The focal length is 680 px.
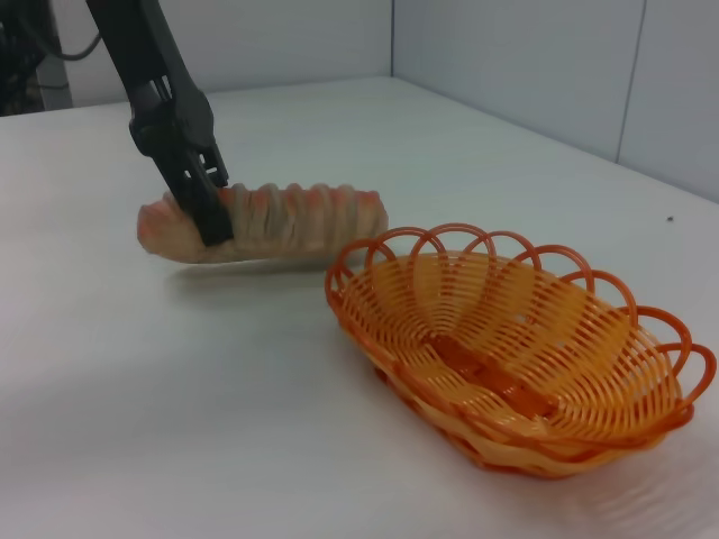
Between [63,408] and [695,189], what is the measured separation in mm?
481

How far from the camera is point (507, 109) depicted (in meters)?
0.74

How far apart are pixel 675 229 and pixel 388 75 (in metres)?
0.56

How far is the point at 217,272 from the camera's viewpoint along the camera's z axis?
0.42m

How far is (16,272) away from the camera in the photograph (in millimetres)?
426

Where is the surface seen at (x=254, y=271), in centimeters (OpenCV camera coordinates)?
(-7.1, 0.0, 42.6)

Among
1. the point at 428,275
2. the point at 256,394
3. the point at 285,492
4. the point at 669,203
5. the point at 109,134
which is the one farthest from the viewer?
the point at 109,134

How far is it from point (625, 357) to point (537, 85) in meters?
0.45

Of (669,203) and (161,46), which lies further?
(669,203)

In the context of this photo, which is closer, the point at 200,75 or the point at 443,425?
the point at 443,425

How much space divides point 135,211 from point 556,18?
0.43m

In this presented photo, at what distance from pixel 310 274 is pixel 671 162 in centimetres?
33.0

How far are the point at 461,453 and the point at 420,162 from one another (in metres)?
0.38

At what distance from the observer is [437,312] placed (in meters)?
0.36

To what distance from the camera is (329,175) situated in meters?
0.59

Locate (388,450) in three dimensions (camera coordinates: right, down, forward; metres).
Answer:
(0.009, 0.075, 0.282)

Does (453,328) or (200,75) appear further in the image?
(200,75)

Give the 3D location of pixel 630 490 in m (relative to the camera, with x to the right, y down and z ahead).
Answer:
(0.101, 0.084, 0.263)

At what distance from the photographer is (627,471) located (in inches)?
10.74

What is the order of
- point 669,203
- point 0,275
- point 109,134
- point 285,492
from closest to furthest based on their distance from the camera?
point 285,492
point 0,275
point 669,203
point 109,134

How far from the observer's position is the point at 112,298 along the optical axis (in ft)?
1.30

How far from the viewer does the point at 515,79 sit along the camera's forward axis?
2.359 feet

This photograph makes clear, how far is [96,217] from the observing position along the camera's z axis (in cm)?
50.6
